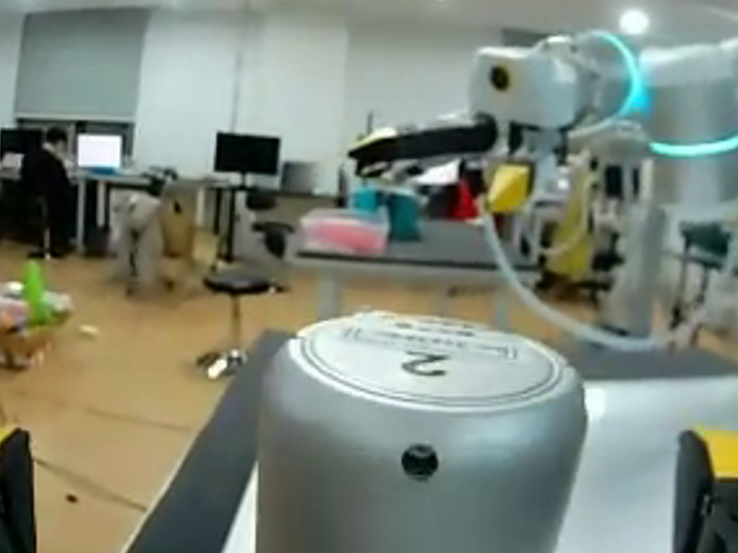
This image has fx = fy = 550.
Which of point (43, 298) and point (110, 301) is the camera farther from?
I think point (110, 301).

Which is at a greater distance from the camera, point (575, 272) or point (653, 525)?
I'd go with point (575, 272).

What depth would a depth sensor at the camera report for point (329, 63) in metres?
The camera is 4.87 m from point (329, 63).

i need the depth for point (567, 215)
I need it in metres.
Somewhere near 4.68 m.

Looking at this photo, what's the depth of point (108, 53) in metres?
It's 4.69 m away.

